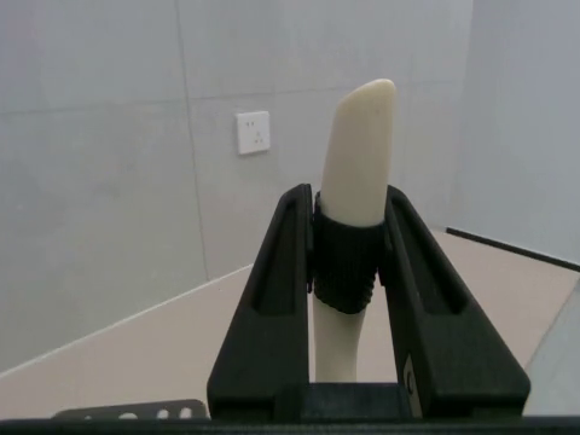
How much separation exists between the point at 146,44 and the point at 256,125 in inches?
9.58

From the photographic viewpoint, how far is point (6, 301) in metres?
0.551

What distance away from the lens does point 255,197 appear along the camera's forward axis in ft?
2.703

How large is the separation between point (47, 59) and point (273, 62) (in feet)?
1.266

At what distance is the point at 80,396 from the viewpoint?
525 mm

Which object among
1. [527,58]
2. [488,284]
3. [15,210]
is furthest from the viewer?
[527,58]

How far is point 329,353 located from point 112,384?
53.2 centimetres

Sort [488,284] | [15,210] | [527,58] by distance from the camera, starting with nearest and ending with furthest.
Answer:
1. [15,210]
2. [488,284]
3. [527,58]

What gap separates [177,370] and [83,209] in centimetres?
27.3

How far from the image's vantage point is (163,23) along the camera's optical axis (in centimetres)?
60.6

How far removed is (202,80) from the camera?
67.3 cm

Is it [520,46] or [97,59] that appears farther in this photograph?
[520,46]

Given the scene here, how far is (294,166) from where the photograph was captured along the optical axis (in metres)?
0.880

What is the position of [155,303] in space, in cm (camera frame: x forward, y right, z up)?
(71.8, -24.3, -15.7)

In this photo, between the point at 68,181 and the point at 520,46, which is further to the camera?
the point at 520,46

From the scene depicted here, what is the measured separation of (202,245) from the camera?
2.499 feet

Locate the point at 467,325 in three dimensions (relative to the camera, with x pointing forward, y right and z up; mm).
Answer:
(70, 33, -20)

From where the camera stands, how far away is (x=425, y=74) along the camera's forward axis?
46.20 inches

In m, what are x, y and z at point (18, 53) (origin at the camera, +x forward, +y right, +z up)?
(0.497, -0.331, 0.200)

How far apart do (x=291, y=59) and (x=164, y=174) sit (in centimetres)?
35.0

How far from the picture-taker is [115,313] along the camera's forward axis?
26.32 inches

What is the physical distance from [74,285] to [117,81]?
313 millimetres
